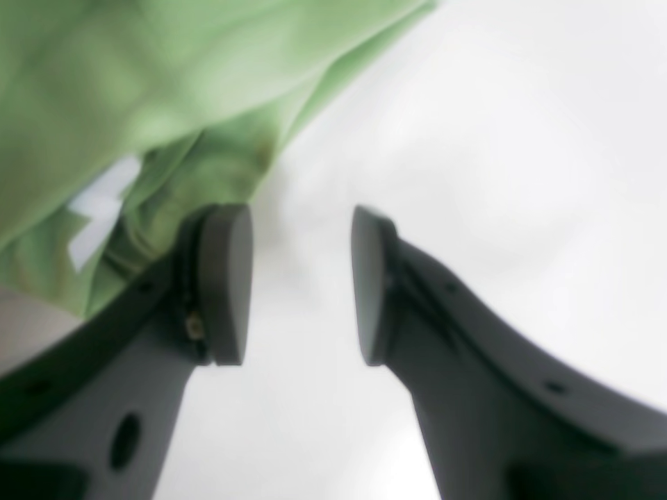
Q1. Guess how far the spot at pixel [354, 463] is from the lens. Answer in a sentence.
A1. I'd estimate 0.168 m.

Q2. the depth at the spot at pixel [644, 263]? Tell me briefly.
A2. Somewhere near 0.194 m.

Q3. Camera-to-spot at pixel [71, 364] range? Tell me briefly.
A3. 0.056 m or so.

